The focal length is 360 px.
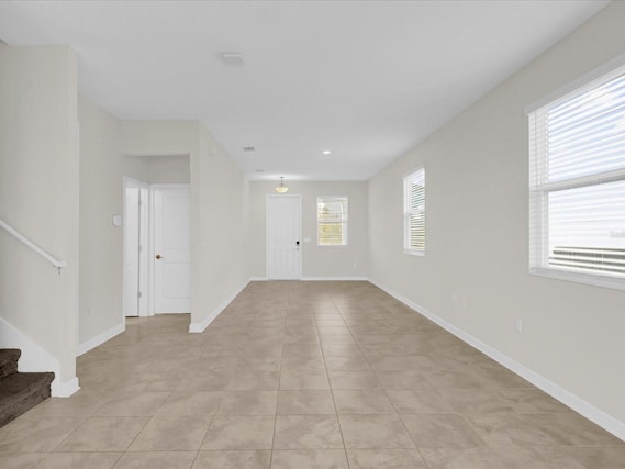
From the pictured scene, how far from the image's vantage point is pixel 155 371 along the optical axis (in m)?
3.29

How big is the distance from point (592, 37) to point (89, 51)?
12.3 feet

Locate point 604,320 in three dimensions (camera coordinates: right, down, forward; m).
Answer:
(1.91, 0.56, 2.40)

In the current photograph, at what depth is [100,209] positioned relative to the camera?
4.07 metres

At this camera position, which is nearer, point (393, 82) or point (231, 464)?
point (231, 464)

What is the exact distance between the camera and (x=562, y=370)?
275 cm

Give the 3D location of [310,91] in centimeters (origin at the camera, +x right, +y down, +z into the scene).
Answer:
(-3, -147, 367)

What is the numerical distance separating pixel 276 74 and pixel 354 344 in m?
3.00

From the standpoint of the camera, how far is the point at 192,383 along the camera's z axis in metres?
3.03

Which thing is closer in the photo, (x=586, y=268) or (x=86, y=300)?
(x=586, y=268)

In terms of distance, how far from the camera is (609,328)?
2369 mm

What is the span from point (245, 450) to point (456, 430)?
1355 mm

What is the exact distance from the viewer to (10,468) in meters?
1.89

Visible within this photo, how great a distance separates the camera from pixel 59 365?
277cm

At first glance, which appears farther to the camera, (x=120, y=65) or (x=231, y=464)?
(x=120, y=65)

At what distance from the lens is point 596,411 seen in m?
2.45

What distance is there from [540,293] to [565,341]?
0.41 meters

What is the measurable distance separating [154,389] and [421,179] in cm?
489

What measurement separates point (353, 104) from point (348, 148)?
2.07m

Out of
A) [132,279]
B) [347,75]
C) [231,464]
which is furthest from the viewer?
[132,279]

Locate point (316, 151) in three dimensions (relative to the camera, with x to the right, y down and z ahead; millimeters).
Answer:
(67, -1466, 6257)

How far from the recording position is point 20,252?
8.91 feet

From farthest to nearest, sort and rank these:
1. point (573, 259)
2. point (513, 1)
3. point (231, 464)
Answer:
point (573, 259) > point (513, 1) > point (231, 464)
